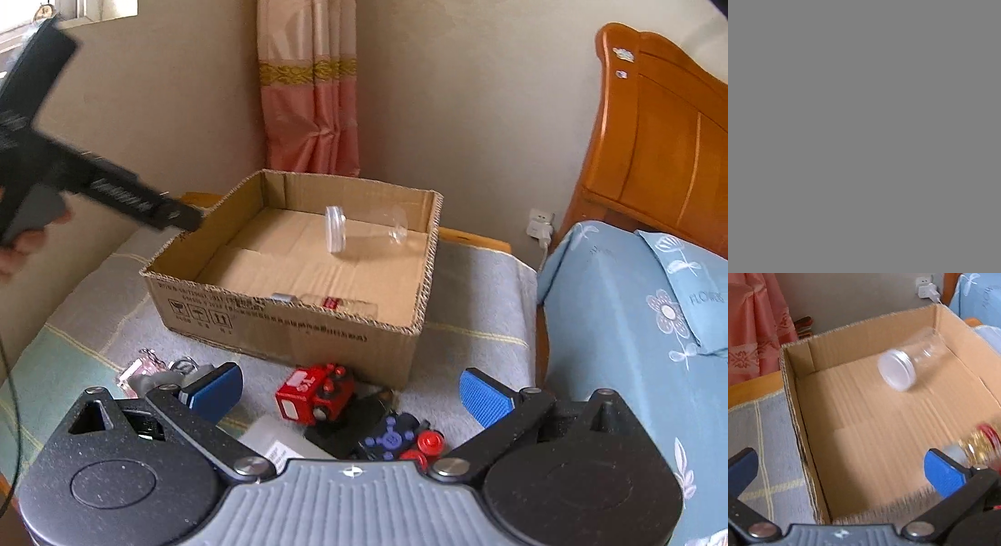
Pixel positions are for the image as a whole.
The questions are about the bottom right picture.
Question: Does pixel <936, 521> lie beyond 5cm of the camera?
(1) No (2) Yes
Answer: 2

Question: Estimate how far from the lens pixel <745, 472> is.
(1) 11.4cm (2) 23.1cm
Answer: 1

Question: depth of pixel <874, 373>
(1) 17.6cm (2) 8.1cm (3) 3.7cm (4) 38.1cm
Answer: 4

